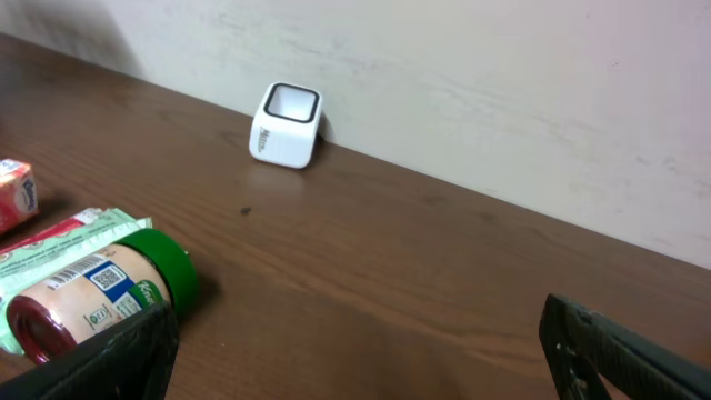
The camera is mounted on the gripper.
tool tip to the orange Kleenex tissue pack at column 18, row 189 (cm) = 33.7
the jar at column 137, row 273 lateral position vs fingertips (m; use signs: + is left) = 0.133
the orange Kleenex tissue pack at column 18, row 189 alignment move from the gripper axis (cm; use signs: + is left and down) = [27.3, 4.3]
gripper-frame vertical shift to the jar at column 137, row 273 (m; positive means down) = 0.063
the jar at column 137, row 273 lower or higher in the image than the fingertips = higher
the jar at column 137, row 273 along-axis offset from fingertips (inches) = 4.3
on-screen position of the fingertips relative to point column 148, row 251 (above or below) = below
